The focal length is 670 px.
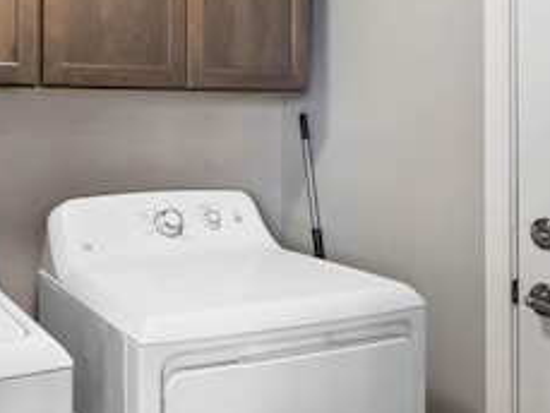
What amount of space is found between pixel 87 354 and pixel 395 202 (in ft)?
3.37

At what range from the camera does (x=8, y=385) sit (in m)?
1.20

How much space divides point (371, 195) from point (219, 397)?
37.9 inches

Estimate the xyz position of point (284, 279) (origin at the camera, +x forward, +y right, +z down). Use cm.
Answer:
(178, 1, 18)

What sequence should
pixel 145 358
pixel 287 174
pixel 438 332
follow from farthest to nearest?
pixel 287 174
pixel 438 332
pixel 145 358

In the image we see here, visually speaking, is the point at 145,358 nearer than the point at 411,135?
Yes

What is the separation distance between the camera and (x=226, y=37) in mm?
2033

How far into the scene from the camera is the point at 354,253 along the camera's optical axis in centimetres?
230

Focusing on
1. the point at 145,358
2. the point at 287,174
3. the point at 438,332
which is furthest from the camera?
the point at 287,174

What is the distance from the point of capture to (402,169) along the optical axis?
2108 mm

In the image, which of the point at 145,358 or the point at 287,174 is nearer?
the point at 145,358

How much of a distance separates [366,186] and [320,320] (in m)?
0.74

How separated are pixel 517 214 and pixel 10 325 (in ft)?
3.98

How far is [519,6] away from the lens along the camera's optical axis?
1715mm

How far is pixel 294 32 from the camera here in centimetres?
216

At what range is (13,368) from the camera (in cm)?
120

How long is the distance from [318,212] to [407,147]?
475 millimetres

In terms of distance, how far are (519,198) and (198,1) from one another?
1000mm

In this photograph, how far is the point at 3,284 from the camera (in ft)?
6.56

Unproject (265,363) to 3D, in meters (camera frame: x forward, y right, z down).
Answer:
(1.52, -0.04, 0.34)

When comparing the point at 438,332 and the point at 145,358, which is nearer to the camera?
the point at 145,358

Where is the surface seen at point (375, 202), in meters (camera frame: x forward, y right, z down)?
(2.21, 0.29, -0.02)

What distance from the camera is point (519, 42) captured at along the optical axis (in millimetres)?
1725
